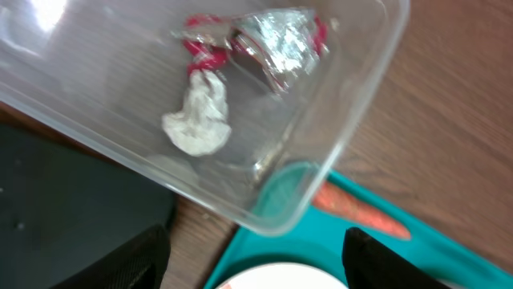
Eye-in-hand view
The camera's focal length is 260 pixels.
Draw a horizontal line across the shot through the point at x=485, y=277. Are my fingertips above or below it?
above
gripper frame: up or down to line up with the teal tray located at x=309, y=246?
down
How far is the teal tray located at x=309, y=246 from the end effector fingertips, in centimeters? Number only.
19.5
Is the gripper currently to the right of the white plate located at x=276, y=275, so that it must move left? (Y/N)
N
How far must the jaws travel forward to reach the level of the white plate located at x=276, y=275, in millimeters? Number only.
103
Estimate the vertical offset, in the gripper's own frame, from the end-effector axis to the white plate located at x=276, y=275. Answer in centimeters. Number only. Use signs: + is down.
15.6
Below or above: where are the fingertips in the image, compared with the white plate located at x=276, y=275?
above
